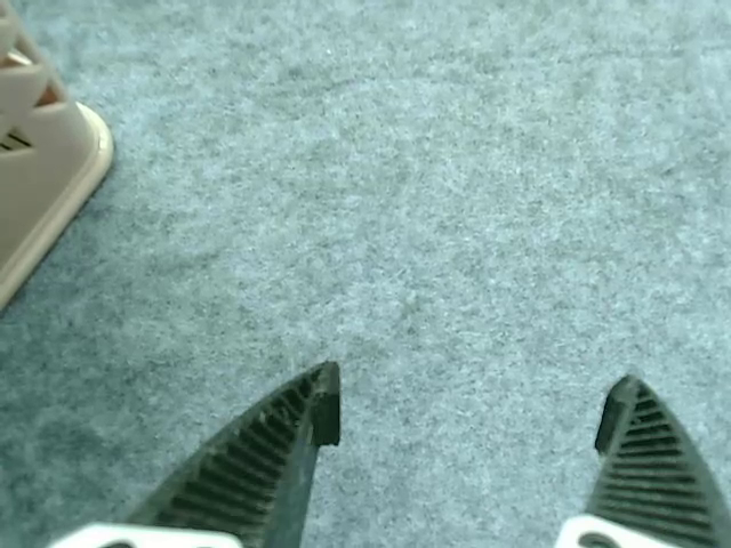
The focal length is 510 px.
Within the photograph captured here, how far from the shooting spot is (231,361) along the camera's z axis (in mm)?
160

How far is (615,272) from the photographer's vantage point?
18.1 cm

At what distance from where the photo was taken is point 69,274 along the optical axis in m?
0.16

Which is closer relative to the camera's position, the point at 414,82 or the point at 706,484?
the point at 706,484

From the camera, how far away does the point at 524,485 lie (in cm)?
15.7

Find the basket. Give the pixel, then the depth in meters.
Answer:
(46, 171), 0.153 meters

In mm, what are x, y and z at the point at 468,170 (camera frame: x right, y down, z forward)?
(32, -38, 188)

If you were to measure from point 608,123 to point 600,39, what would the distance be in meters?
0.04

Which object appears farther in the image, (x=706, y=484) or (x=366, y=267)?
(x=366, y=267)

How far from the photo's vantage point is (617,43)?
0.21 metres

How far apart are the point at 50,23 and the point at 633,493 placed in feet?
0.76

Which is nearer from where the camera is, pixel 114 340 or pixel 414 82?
pixel 114 340

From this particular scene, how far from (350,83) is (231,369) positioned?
113 millimetres

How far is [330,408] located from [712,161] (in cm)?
17.9

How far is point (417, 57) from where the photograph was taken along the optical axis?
0.659 ft

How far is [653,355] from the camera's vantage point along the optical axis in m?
0.17

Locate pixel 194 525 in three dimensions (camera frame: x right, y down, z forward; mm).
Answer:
(-28, 39, 79)

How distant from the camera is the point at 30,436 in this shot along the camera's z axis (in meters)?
0.15
